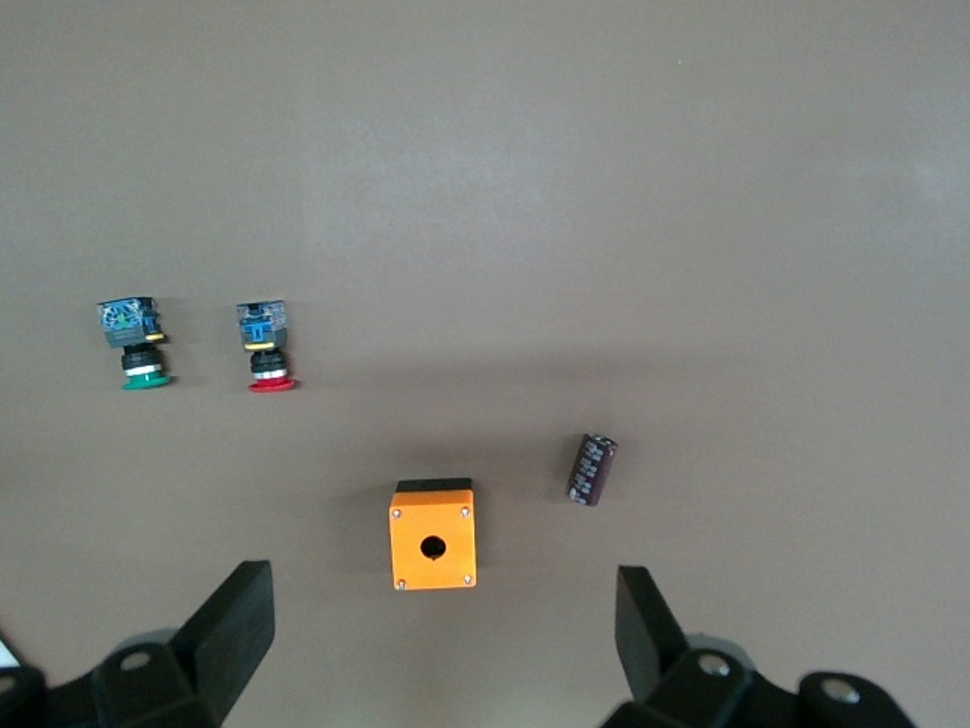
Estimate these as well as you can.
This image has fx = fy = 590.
If the gripper must avoid moving toward the red button near <270, 349>, should it shift right or left in the camera image?
right
Would the test x < width / 2 evaluate to true for the red button near <270, 349>?
yes
